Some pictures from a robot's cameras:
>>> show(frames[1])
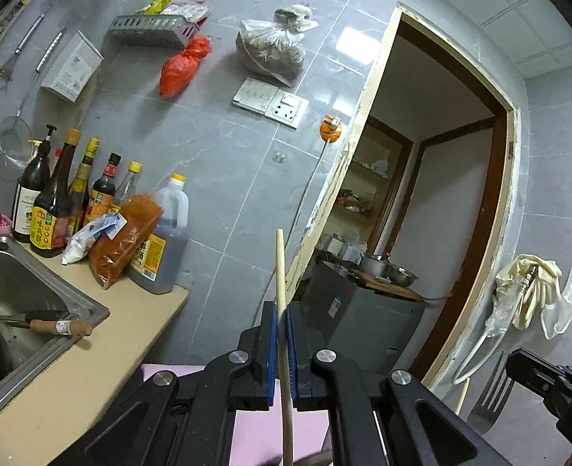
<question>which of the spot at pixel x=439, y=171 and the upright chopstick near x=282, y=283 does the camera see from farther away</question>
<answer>the spot at pixel x=439, y=171</answer>
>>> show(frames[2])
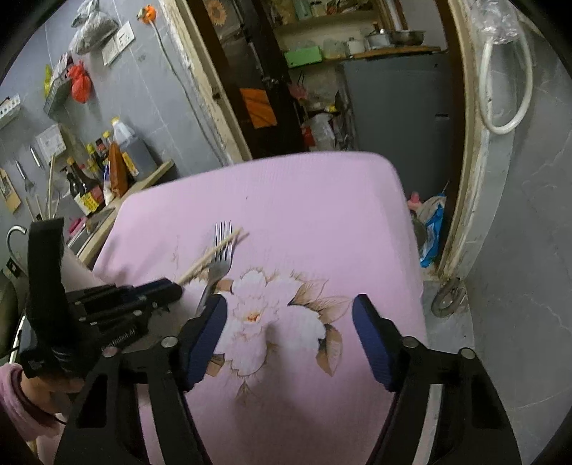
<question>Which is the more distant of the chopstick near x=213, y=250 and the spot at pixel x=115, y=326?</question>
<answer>the chopstick near x=213, y=250</answer>
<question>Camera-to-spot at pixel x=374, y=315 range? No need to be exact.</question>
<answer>9 centimetres</answer>
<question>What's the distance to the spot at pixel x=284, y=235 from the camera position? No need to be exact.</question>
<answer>21 centimetres</answer>
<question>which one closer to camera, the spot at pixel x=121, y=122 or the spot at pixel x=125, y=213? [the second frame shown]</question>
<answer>the spot at pixel x=125, y=213</answer>
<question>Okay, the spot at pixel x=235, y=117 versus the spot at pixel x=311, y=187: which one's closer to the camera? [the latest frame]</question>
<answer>the spot at pixel x=311, y=187</answer>
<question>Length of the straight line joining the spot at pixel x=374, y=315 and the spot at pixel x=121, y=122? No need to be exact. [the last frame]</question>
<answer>83 centimetres</answer>
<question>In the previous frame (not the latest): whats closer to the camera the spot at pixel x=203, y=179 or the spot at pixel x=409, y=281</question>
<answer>the spot at pixel x=203, y=179</answer>
